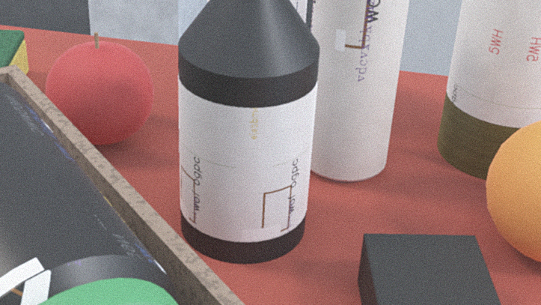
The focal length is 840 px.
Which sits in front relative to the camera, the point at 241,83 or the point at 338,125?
the point at 241,83
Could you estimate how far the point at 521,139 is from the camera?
435 mm
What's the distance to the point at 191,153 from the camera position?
419 mm
